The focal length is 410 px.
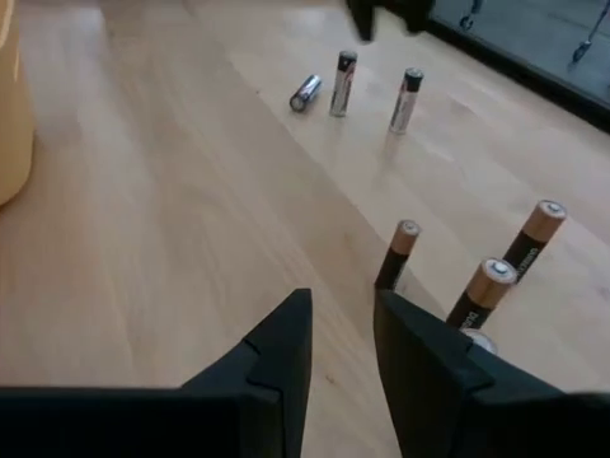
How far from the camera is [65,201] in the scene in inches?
8.72

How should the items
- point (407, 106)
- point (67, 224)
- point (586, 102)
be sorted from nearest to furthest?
point (67, 224) < point (407, 106) < point (586, 102)

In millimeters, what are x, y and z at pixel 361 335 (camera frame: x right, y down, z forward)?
(25, 47, 182)

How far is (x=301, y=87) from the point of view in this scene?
0.338 m

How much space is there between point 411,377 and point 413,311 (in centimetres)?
1.7

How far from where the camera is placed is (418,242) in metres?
0.233

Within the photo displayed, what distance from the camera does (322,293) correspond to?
19.7 cm

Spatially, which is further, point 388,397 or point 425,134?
point 425,134

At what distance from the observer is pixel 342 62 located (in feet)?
1.011

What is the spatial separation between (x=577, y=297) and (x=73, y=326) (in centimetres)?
24.5

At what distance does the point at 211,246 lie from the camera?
21.1cm

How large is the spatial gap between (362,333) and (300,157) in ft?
0.461

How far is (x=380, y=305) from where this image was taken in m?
0.098

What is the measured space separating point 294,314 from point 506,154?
0.968ft

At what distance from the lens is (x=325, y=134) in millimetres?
309

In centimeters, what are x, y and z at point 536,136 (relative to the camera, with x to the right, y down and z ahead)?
(20.0, -7.9, 35.4)

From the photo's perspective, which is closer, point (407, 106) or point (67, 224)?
point (67, 224)

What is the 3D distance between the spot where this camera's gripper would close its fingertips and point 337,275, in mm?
98

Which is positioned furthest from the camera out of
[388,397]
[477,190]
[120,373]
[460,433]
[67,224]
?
[477,190]

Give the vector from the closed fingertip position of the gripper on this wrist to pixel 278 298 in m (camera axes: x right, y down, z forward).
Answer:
(-0.023, 0.012, 0.083)

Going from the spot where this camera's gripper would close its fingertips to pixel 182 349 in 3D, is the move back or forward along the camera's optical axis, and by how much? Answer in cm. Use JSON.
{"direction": "forward", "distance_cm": 5.8}

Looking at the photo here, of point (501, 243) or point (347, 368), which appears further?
point (501, 243)

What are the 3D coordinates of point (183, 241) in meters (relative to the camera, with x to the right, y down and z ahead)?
(-0.062, 0.006, 0.211)

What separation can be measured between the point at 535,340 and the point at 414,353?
148 mm

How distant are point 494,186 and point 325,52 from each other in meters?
0.241

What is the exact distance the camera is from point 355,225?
9.30 inches

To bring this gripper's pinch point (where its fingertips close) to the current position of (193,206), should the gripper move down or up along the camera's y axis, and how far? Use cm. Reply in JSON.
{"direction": "up", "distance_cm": 3.2}
